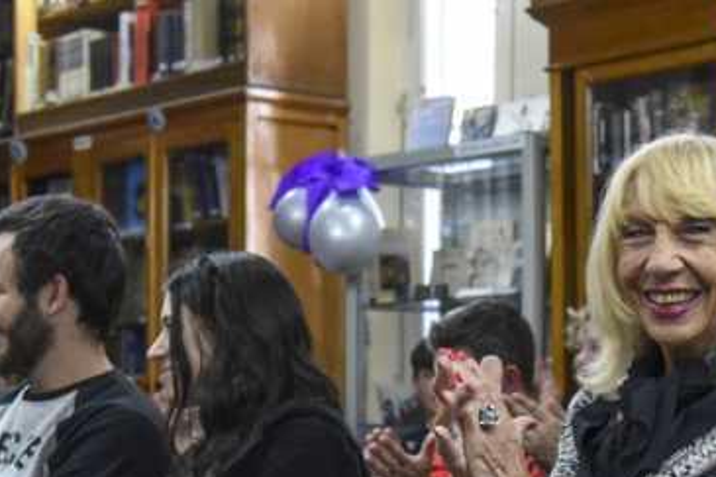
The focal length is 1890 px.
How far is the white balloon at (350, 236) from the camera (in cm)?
643.8
